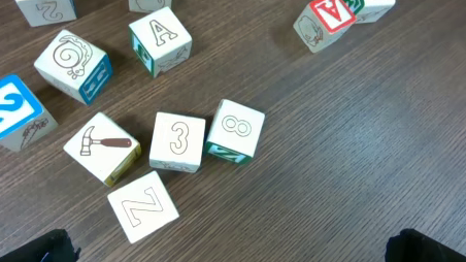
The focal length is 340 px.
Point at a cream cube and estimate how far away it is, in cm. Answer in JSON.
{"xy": [101, 148], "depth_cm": 19.2}
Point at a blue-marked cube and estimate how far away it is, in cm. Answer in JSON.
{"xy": [15, 120], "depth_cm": 18.6}
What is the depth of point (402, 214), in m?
0.253
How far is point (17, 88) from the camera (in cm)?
19.1
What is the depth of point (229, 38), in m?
0.264
